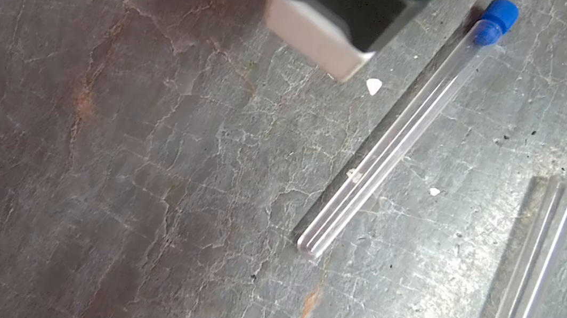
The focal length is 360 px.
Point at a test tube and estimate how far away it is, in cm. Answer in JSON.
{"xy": [458, 67], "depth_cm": 20.0}
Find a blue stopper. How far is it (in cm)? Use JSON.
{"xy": [501, 14], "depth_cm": 18.7}
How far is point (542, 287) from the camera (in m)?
0.19
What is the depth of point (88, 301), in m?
0.20
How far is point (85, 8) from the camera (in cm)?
21.9
